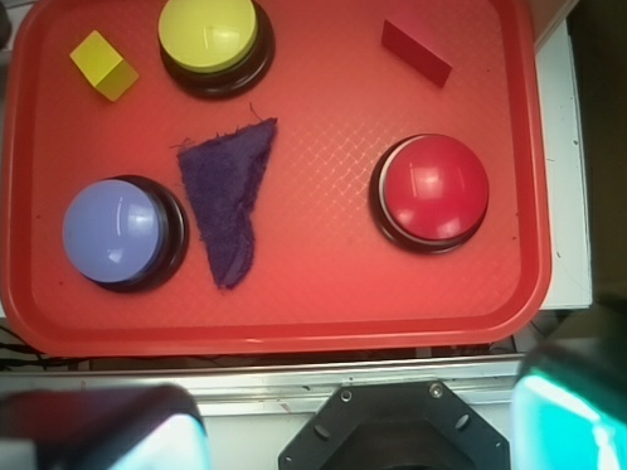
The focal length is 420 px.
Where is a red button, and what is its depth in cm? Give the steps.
Location: (433, 190)
Opposite edges: (433, 135), (433, 248)
Size in the image = 248 − 135 = 113 px
True size ≈ 7.9 cm
Distance = focal length × true size ÷ size in the image = 420 × 7.9 ÷ 113 = 29.4 cm
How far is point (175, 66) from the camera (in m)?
0.29
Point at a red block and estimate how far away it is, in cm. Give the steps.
Location: (417, 52)
Opposite edges: (386, 18), (451, 66)
Size in the image = √((451 − 386)² + (66 − 18)²) = 81 px
True size ≈ 5.8 cm
Distance = focal length × true size ÷ size in the image = 420 × 5.8 ÷ 81 = 30.1 cm
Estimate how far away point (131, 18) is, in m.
0.32
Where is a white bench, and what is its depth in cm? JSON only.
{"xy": [563, 144], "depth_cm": 32.8}
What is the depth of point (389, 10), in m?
0.33
